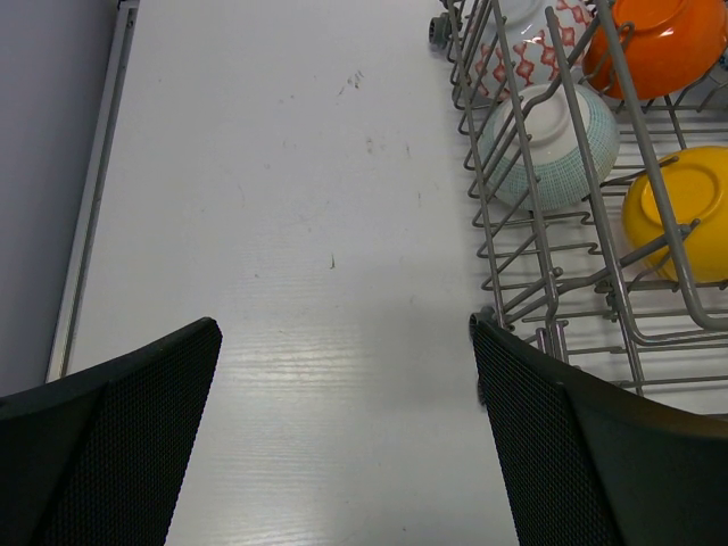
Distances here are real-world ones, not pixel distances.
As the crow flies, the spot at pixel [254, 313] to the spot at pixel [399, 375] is 13.9cm.
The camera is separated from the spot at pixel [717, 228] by 31.4cm.
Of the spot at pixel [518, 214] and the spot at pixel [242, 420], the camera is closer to the spot at pixel [242, 420].
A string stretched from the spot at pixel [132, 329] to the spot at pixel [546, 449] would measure 38.0cm.
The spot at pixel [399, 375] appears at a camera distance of 38.0cm.
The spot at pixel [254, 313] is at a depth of 39.4cm.
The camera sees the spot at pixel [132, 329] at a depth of 38.7cm.
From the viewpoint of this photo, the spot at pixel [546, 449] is 9.2cm away.
